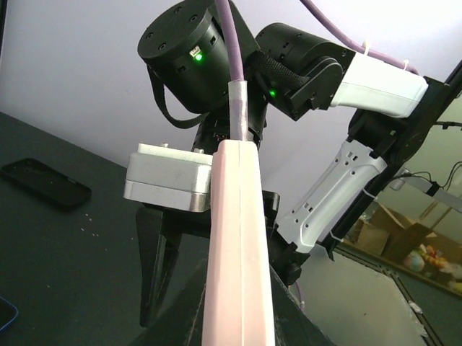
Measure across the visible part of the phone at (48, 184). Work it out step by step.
Actual span ~ 15.9 cm
Endpoints: (9, 163), (82, 202)
Span in the image = sqrt((82 - 9)**2 + (202 - 163)**2) = 83 px
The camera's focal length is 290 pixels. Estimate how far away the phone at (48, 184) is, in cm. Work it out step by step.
Depth = focal length * actual span / span in the image = 290 * 15.9 / 83 = 55.6 cm
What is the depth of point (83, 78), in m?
0.710
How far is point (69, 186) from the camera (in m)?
0.561
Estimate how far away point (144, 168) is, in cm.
13.8
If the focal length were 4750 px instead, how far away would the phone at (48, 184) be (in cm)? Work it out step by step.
Depth = focal length * actual span / span in the image = 4750 * 15.9 / 83 = 909.9 cm
